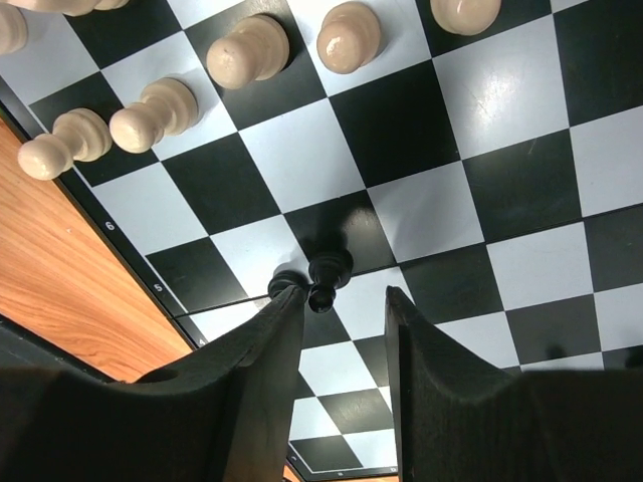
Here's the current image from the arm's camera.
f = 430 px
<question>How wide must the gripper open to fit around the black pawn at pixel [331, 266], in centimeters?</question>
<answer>roughly 1.3 centimeters</answer>
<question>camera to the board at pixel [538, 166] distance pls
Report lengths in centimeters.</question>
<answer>roughly 13.1 centimeters</answer>
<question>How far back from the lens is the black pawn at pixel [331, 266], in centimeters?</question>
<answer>roughly 15.4 centimeters</answer>
